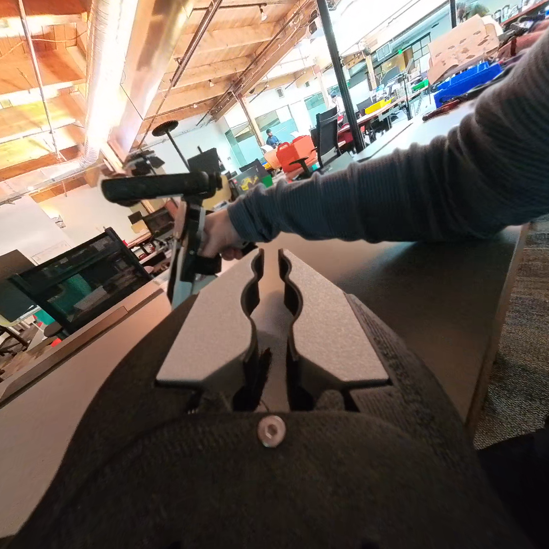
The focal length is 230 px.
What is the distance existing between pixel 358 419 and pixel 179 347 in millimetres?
55

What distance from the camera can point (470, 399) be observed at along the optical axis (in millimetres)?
128

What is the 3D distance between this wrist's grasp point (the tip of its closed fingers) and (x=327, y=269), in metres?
0.170

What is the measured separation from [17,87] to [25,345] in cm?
434.5

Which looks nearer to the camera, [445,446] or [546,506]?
[445,446]

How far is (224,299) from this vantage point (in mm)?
93

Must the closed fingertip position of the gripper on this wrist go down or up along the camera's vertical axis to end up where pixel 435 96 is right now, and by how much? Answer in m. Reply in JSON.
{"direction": "up", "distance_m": 1.056}

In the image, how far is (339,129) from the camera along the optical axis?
381.1 cm

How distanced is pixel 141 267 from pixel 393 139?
1.549 metres

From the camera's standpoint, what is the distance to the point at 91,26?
7.553 feet

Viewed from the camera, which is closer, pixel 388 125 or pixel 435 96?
pixel 435 96

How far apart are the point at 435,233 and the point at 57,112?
6403mm

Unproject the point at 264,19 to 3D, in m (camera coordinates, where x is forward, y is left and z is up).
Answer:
(4.893, 0.203, 5.421)

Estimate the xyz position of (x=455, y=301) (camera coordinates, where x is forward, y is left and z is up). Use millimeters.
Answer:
(182, -143, -21)

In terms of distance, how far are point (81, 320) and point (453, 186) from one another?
60.53 inches

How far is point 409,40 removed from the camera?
4.774 m

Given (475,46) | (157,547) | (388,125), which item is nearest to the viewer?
(157,547)

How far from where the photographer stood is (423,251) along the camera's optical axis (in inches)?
9.87

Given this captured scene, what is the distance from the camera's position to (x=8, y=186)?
484.1 centimetres

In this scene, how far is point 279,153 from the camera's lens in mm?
2756

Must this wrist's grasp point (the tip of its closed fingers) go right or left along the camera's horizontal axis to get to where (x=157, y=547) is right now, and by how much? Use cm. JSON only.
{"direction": "left", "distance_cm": 1.9}

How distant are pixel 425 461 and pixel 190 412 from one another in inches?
2.08

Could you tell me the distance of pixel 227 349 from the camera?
0.073 m

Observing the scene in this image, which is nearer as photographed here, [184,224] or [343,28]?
[184,224]

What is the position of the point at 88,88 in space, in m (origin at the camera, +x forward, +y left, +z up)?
(3.228, 2.611, 2.603)

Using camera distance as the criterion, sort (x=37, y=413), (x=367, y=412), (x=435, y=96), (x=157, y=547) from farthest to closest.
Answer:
(x=435, y=96) > (x=37, y=413) > (x=367, y=412) > (x=157, y=547)

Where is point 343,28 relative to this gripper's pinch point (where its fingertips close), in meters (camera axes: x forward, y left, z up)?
(4.641, -1.431, 5.105)
